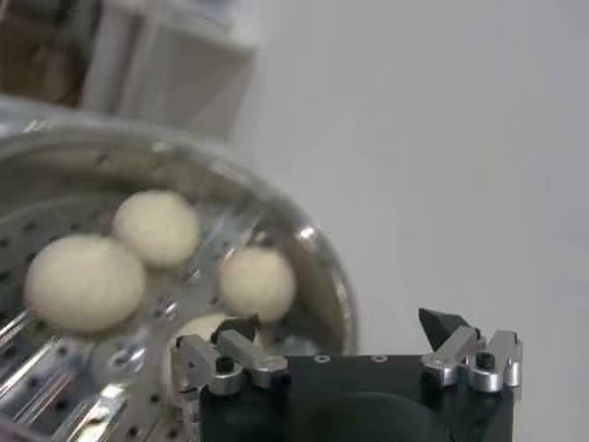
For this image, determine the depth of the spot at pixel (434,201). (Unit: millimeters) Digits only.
530
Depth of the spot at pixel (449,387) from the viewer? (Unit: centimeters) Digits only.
14.4
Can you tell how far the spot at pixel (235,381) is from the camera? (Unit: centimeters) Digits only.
14.4
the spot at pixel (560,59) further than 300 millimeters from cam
yes
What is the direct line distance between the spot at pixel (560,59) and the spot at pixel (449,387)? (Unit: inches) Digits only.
17.4
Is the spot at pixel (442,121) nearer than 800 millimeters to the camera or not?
yes
